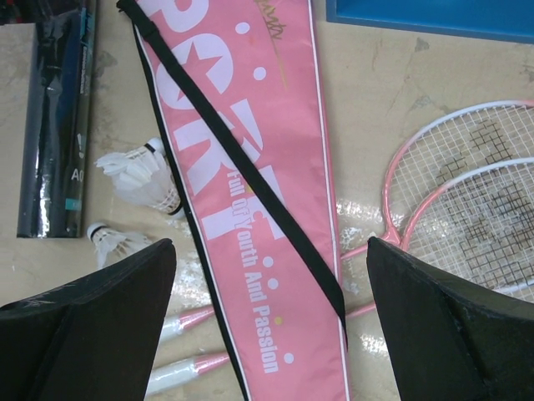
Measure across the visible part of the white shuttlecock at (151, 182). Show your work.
Real size ≈ 6.7 cm
Edges: (117, 195), (171, 175)
Size in the image = √((171 - 117)² + (195 - 175)²) = 58 px
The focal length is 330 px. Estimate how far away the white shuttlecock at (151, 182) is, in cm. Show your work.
Distance = focal length · real size / size in the image = 330 · 6.7 / 58 = 38.1 cm
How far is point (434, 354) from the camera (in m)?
0.087
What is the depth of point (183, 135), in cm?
40.2
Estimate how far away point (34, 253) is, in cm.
44.6
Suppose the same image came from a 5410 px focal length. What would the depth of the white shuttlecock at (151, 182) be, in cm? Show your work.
Distance = focal length · real size / size in the image = 5410 · 6.7 / 58 = 624.9 cm
